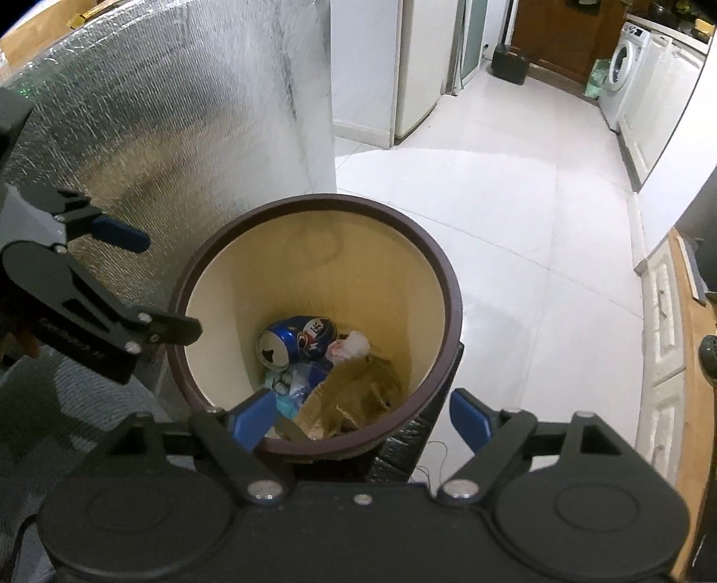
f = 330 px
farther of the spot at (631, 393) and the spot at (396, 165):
the spot at (396, 165)
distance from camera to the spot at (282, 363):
418 millimeters
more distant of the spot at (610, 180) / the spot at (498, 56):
the spot at (498, 56)
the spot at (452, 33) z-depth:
1118 millimeters
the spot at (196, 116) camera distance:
290 millimeters
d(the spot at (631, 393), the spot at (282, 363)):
954 millimeters
